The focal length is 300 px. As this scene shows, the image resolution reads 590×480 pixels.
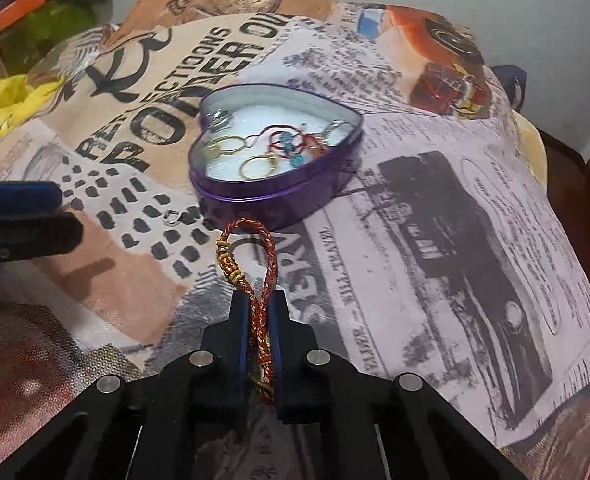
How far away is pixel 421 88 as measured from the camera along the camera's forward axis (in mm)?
261

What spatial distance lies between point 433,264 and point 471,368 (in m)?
0.054

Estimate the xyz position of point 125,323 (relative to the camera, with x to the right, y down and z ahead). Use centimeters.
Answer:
(-7.3, 3.8, 11.1)

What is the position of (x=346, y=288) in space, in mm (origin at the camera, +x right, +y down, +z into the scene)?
(23, 21, 127)

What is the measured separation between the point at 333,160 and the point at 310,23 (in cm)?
26.5

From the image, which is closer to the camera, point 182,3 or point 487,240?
point 487,240

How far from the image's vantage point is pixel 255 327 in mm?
108

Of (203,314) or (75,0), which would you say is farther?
(75,0)

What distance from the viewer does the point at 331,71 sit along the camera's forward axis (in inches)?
8.83

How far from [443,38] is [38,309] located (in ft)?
2.256

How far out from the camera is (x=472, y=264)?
13.6 centimetres

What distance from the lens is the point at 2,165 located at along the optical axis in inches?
4.74

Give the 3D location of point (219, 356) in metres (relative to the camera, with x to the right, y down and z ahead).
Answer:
(-0.021, 0.033, 0.078)

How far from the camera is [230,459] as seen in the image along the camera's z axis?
0.275 ft

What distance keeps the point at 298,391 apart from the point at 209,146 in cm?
12.5

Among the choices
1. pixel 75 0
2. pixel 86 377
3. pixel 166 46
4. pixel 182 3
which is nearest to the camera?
pixel 86 377

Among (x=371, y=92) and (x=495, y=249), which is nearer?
(x=495, y=249)

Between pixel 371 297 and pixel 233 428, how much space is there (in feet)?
0.254

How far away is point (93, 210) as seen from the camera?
0.133 metres

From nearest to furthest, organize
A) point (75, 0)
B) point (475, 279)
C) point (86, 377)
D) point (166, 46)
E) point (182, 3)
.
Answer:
1. point (86, 377)
2. point (475, 279)
3. point (166, 46)
4. point (182, 3)
5. point (75, 0)

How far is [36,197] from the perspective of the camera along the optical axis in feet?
0.326

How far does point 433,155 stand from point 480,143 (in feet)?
0.218

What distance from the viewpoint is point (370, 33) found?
1.482ft
